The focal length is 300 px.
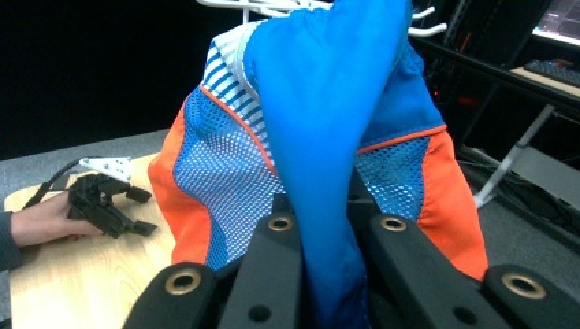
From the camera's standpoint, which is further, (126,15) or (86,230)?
(126,15)

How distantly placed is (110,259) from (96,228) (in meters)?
0.055

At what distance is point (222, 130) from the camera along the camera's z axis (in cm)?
12.3

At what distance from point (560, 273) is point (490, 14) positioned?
1323mm

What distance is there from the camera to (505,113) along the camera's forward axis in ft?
6.109

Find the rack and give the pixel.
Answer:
(274,4)

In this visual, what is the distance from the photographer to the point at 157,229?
52.3 centimetres

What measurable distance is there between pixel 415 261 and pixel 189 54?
5.660 ft

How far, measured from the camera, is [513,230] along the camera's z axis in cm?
151.1

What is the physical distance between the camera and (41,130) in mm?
1362

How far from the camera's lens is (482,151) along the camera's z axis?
2.041 metres

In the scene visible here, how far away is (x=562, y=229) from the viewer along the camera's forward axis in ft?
5.131

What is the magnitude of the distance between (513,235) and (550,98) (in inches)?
34.65

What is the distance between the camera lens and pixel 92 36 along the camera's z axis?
128.3 centimetres

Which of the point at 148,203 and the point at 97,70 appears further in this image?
the point at 97,70

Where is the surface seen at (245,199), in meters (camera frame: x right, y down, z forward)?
(-0.017, 0.014, 0.118)

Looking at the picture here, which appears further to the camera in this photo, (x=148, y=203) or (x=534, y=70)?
(x=534, y=70)

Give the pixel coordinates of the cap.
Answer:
(322, 124)

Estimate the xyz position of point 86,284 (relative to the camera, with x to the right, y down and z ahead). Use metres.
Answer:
(-0.297, 0.176, 0.432)
